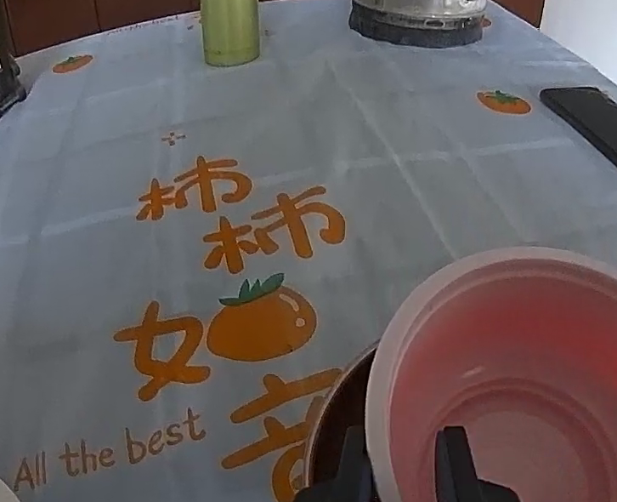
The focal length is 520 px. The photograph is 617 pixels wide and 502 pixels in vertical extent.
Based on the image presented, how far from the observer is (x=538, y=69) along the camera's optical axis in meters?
0.497

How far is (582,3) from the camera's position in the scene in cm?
189.5

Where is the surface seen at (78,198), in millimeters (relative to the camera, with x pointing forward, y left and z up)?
(357, 169, 41)

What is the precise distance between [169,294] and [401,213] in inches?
5.76

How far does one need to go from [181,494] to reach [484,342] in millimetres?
138

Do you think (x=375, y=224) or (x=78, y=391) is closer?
(x=78, y=391)

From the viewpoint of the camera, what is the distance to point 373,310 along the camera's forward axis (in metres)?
0.264

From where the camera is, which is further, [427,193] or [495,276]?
[427,193]

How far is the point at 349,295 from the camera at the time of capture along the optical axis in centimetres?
27.2

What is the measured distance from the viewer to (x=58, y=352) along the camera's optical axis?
256 millimetres

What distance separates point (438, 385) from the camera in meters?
0.150

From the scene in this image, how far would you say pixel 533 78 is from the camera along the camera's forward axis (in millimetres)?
479

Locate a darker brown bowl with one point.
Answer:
[340, 420]

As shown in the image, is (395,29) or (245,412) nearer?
(245,412)

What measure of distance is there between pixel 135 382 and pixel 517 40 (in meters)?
0.564

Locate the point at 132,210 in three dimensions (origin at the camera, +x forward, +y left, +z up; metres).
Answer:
(0.339, 0.120, 0.029)

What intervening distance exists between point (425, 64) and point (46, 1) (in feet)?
6.563

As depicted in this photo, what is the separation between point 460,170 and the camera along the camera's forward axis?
1.157 feet
